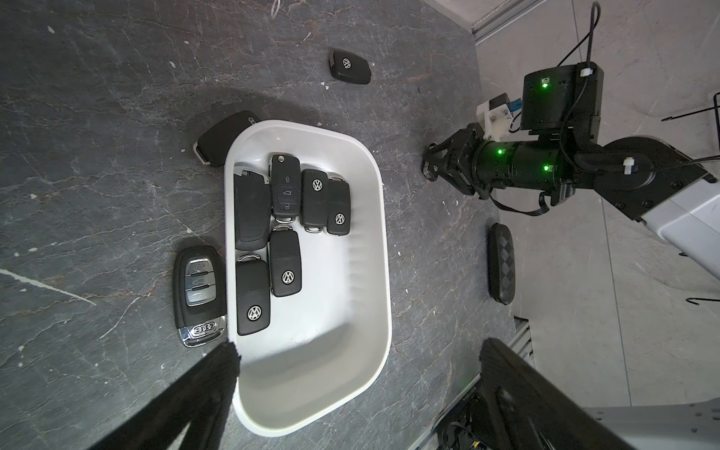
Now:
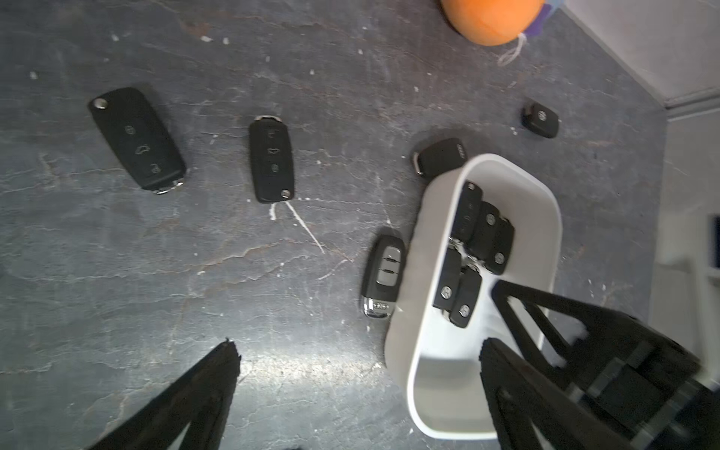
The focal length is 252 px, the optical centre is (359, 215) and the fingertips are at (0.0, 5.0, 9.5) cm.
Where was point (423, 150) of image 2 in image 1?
[201, 136]
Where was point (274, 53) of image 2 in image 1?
out of view
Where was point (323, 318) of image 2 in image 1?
[129, 377]
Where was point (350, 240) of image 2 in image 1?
[135, 274]
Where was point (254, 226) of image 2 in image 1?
out of view
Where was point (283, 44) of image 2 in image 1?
out of view
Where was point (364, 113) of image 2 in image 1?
[93, 111]
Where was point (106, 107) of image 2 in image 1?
out of view
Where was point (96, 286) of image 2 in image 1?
out of view
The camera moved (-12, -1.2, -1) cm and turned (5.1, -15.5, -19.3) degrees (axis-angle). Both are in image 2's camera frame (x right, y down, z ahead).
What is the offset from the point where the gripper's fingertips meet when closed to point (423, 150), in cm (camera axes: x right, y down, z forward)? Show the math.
Match in image 1: (201, 136)
Lens distortion: small
With the camera's turn undone = (201, 136) rotated by (-5.1, 15.5, 19.3) degrees = (311, 136)
Shift in x = 311 − 423 = -112 px
Pixels from centre = 311 − 359 = -48 px
Depth = (focal length × move right − pixels from centre × move ahead) / shift = (252 × (-12) − (-48) × (-1)) / (-112) = (-3024 − 48) / (-112) = -3072 / (-112) = 27.4 cm
Right of the camera ≈ 7.0 cm
Down from the camera ≈ -6.6 cm
Offset = (right, down, depth) − fingertips = (7.0, -6.6, 27.4) − (0.0, 5.0, 9.5) = (7.0, -11.6, 17.9) cm
Between the fingers? no
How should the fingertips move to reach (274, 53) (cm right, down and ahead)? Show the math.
Match in image 1: out of view, so can't triangulate
Depth ≈ 22.6 cm
Right of the camera ≈ -7.6 cm
Down from the camera ≈ -13.6 cm
Offset = (right, down, depth) − fingertips = (-7.6, -13.6, 22.6) − (0.0, 5.0, 9.5) = (-7.6, -18.6, 13.1) cm
Between the fingers? no
